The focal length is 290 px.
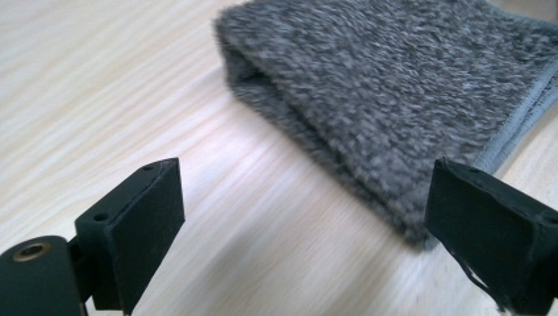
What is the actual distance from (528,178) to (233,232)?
139 mm

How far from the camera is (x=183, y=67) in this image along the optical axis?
0.172 metres

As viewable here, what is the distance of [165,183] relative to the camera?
0.272 ft

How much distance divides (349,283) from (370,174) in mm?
46

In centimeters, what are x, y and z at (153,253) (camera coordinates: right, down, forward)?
(-3.4, 2.6, 7.7)

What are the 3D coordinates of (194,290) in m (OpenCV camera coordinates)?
(-0.034, 0.053, 0.114)

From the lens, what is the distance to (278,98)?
0.153m

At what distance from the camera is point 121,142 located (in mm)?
148

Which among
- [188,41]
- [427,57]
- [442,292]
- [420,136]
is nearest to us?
[442,292]

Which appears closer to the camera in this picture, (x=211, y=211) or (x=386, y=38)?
(x=211, y=211)

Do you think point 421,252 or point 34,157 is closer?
point 421,252

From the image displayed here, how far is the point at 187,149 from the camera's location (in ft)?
0.476

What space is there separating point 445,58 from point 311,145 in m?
0.091

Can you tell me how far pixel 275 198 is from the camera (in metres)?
0.131

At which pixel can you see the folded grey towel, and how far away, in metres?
(407,92), 0.144 metres

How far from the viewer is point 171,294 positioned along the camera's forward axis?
113mm

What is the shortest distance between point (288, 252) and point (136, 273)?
0.065 m

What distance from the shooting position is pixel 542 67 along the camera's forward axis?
0.491ft
